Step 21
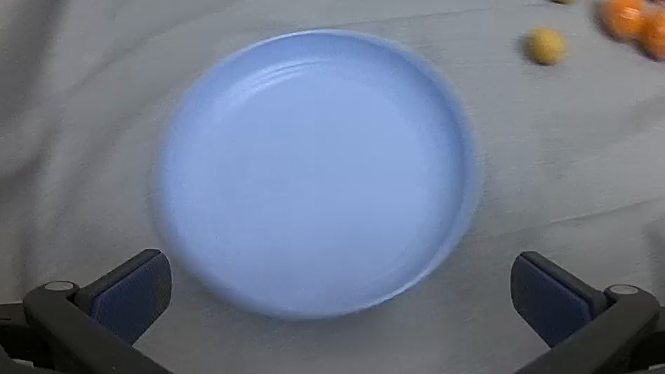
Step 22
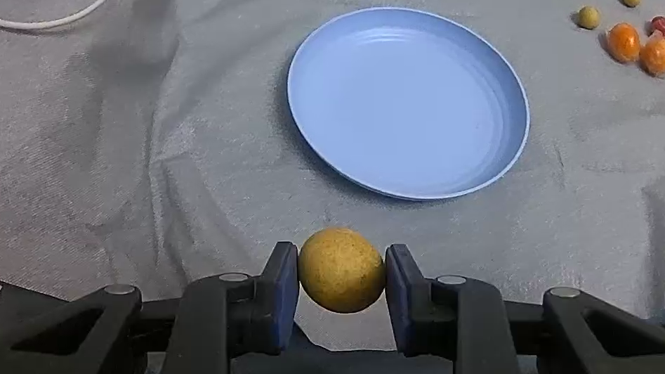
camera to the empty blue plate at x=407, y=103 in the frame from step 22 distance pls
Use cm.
Depth: 43.7cm.
